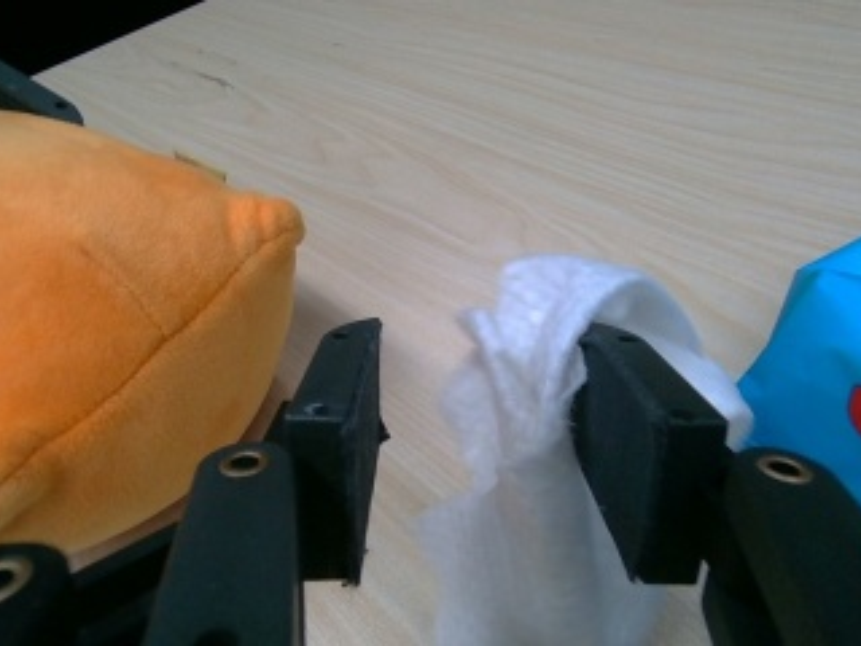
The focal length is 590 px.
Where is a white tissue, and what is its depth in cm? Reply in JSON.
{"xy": [536, 588], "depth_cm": 9.9}
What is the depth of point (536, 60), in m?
0.35
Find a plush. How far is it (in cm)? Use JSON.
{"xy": [65, 359], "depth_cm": 12.2}
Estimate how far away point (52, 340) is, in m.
0.12
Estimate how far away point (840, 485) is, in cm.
6.2
